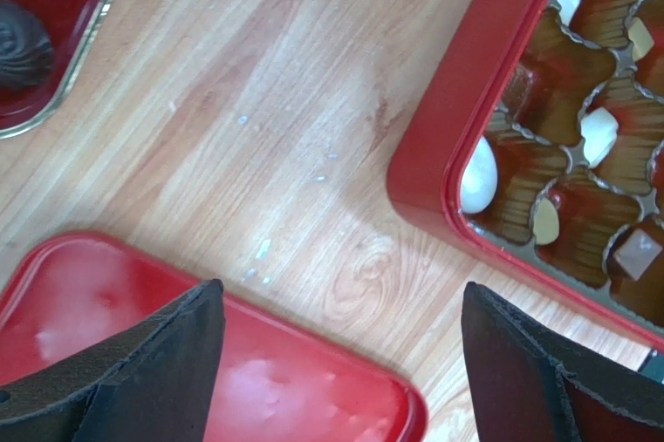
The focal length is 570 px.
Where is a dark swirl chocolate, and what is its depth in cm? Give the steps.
Location: (12, 64)
Endpoints: (4, 87), (26, 11)
Span in the image = √((26 - 4)² + (87 - 11)²) = 79 px
Real span ≈ 2.7 cm
Distance from the camera = focal length × real span / span in the image = 570 × 2.7 / 79 = 19.5 cm
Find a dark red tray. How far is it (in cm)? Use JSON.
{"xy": [315, 430], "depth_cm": 25.8}
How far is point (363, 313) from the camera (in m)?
0.26
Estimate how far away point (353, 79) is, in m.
0.24
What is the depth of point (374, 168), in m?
0.25
